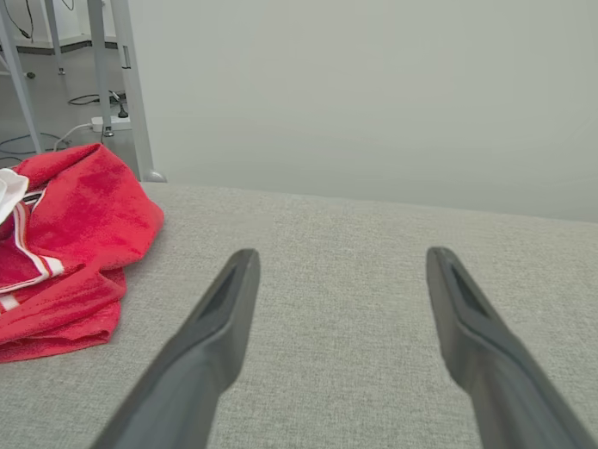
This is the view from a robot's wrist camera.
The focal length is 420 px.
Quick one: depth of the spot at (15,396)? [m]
0.237 m
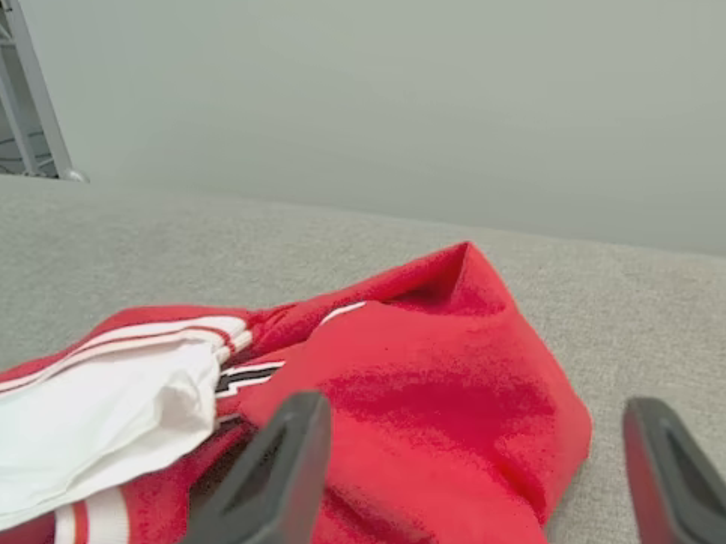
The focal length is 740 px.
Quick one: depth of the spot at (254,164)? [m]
0.796 m
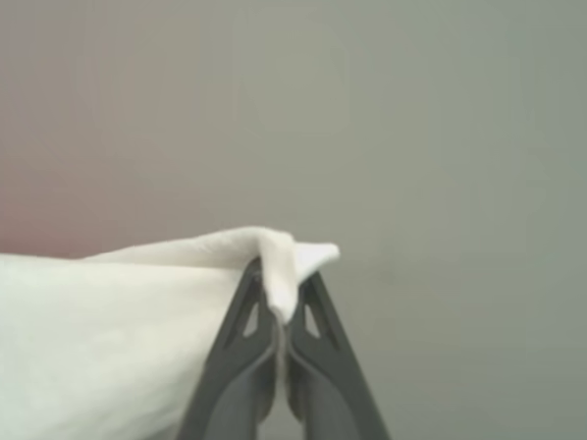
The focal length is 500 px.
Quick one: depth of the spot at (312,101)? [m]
0.237 m
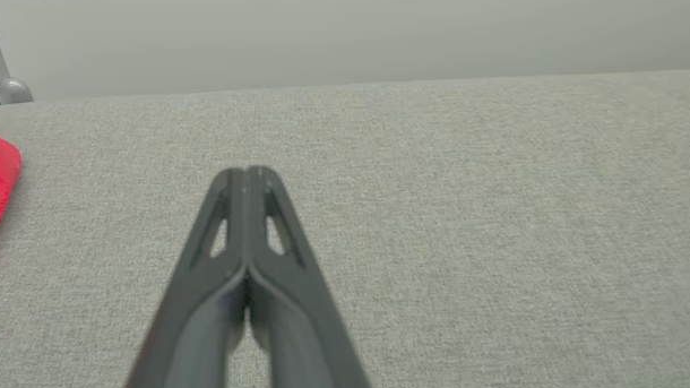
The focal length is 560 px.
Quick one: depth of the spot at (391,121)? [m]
0.411 m
